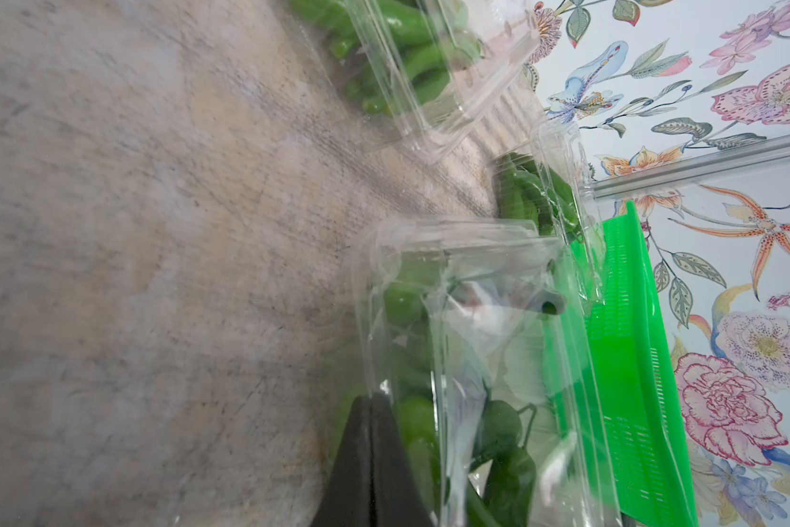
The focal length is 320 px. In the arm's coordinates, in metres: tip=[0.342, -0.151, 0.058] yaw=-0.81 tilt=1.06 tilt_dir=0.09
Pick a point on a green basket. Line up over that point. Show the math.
Green basket: at (624, 324)
Spot straight below the gripper: (281, 395)
Offset right in the picture ≈ 0.313 m
Offset up in the picture ≈ 0.030 m
Picture right, in the arm's axes = (cos(yaw), sin(yaw)) = (cos(-0.81), sin(-0.81)) = (0.689, -0.724)
Picture up, in the arm's axes = (-sin(yaw), cos(yaw)) = (0.724, 0.689)
Move = offset right × picture right + offset up × picture up = 0.313 × (0.689, -0.724) + 0.030 × (0.724, 0.689) = (0.237, -0.206) m
New position = tip + move = (0.342, -0.151) + (0.237, -0.206) = (0.579, -0.357) m
Distance to move = √(0.237² + (-0.206)²) = 0.314 m
Already lined up (within 0.02 m)? 0.314 ≥ 0.02, so no
